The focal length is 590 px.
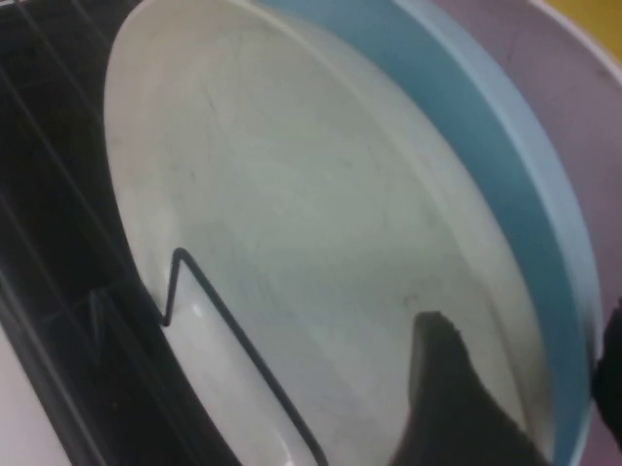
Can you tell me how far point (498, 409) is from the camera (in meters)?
0.080

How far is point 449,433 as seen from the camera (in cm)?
7.3

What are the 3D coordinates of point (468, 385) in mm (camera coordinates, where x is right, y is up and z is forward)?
(24, -21, 85)

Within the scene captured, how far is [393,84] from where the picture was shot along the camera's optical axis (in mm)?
118

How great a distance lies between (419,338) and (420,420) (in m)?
0.029

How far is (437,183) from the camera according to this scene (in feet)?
0.367

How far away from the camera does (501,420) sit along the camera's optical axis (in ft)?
0.250

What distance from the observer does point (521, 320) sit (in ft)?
0.370

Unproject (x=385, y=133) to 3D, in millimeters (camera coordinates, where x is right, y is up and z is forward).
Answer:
(16, 20, 112)

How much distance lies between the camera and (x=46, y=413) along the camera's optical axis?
9.87 inches

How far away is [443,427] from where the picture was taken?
7.5 cm

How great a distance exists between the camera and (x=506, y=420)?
7.7 centimetres

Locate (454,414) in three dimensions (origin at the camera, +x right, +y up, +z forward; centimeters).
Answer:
(2.0, -2.3, 7.8)
